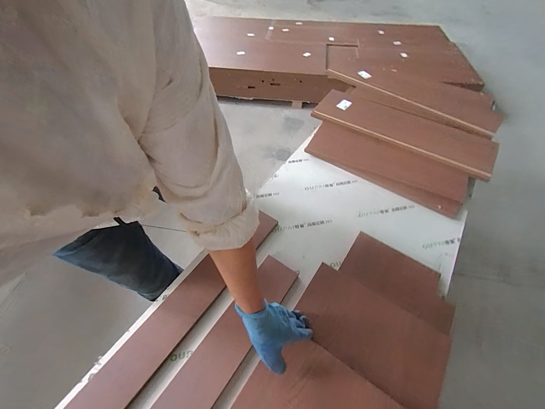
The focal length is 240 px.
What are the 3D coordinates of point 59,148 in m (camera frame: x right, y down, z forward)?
(-0.148, -0.039, 0.168)

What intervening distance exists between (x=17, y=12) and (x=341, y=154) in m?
0.90

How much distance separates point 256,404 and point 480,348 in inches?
44.48

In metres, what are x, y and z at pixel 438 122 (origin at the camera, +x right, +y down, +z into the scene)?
(0.657, -0.324, 0.965)

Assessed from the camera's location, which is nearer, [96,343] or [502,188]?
[96,343]

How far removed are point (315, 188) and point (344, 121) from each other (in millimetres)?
350

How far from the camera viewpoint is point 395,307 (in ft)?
1.88

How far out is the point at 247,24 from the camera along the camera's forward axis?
94.32 inches

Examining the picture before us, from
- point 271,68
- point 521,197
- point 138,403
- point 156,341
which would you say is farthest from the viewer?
point 271,68

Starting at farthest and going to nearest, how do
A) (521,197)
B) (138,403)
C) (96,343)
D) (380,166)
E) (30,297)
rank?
(521,197) > (30,297) > (96,343) > (380,166) > (138,403)

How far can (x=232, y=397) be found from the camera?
0.48 m

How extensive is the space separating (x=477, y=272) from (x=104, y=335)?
72.86 inches

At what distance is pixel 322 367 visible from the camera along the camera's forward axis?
485mm

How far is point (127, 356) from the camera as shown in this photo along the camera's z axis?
561 millimetres

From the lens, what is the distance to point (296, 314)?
1.771 ft

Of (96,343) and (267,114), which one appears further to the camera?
(267,114)

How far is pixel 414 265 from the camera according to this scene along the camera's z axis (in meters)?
0.66

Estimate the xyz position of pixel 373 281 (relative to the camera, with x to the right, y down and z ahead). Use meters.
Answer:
(0.254, 0.193, 0.615)

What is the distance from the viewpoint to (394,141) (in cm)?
91.5

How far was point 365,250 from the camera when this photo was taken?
0.69 meters

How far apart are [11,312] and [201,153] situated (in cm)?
157.0

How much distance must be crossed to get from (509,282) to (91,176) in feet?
5.59
